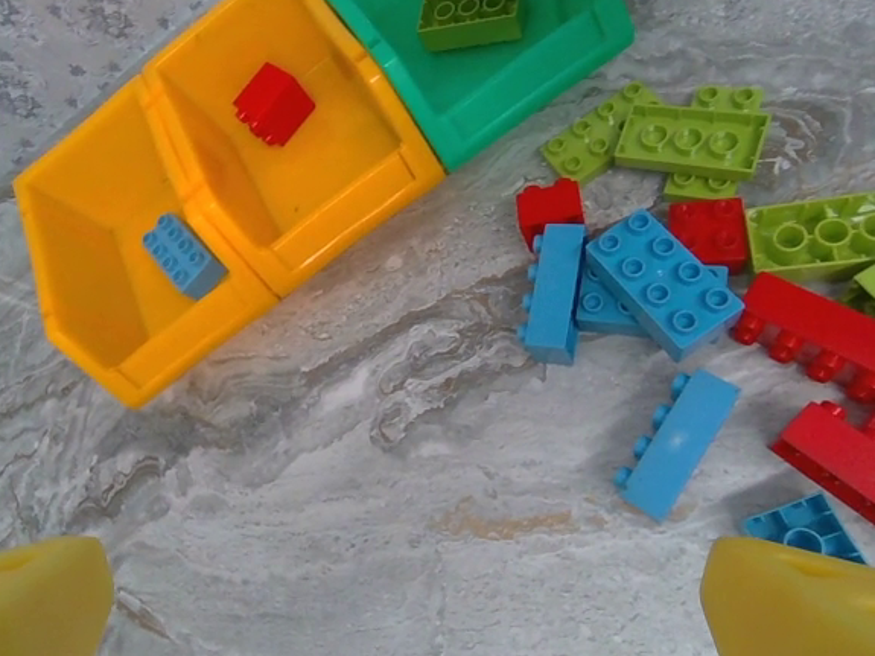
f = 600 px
1. Is my end effector aligned on the light blue brick @ (548, 337) inside 4 cm?
[A] No [B] Yes
A
